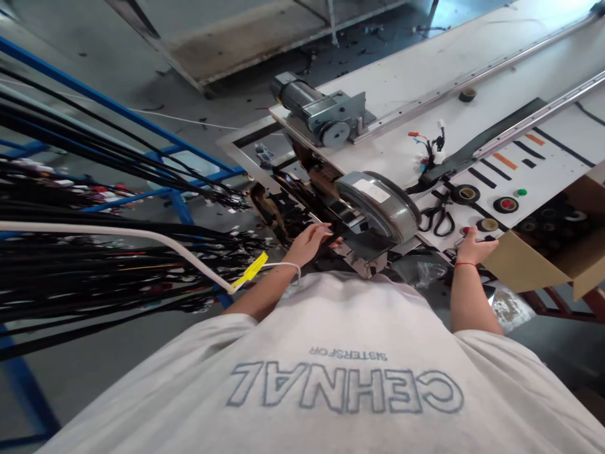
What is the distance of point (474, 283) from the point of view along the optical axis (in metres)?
0.32

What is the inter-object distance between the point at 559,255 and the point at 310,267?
1023 mm

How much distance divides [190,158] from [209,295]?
1241 mm

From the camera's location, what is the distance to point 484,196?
1.399ft

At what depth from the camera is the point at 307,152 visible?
0.78 m

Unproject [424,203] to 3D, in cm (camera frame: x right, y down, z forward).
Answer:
(32.1, -8.4, 46.5)

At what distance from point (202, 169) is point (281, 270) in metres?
1.59

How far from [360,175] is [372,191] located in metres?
0.06

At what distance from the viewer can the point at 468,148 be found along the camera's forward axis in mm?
344

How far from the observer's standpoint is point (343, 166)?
0.55 meters

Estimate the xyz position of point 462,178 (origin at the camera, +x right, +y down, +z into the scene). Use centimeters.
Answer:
(43.4, -17.9, 44.6)

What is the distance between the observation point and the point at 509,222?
404 millimetres

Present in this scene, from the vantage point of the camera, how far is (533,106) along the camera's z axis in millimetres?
285

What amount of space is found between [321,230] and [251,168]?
0.37 m

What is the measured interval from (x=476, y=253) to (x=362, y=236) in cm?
99.5

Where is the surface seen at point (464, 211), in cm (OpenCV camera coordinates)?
(42.5, -5.4, 43.4)

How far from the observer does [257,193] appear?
3.749 ft

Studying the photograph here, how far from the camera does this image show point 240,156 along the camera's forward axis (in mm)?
676
